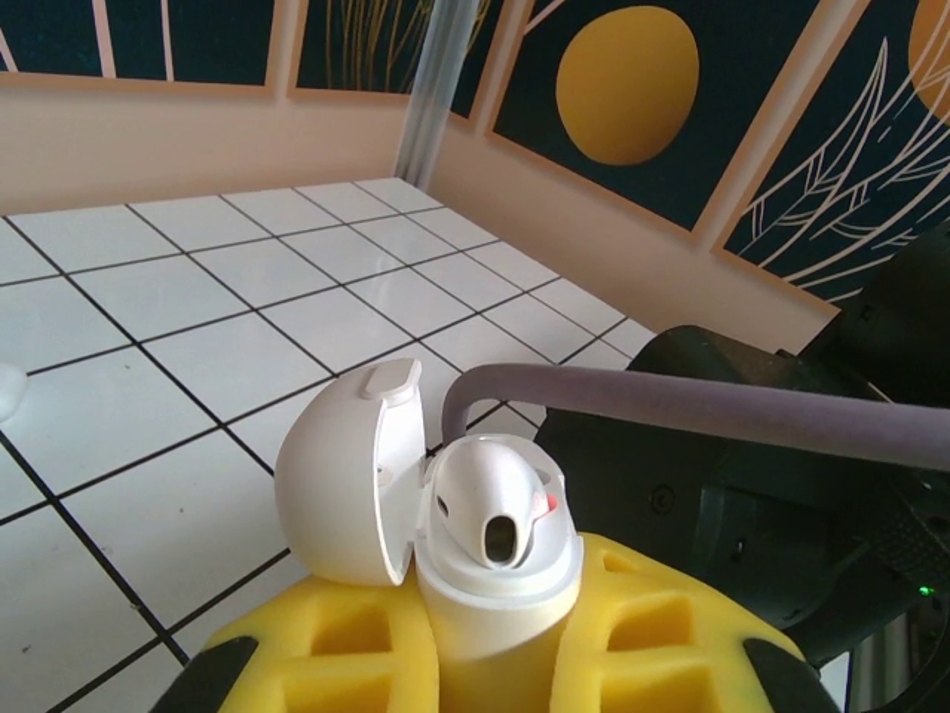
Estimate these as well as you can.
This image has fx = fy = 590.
(1) Verify: width of the earbud near column 490, row 496 > 0.025 m?
A: No B: Yes
Solution: A: No
(2) Camera distance of the earbud near column 490, row 496?
A: 0.066 m B: 0.138 m
Solution: A: 0.066 m
(3) Determine the distance from the lid near column 348, row 476 to the earbud near column 490, row 496. [m]
Solution: 0.016 m
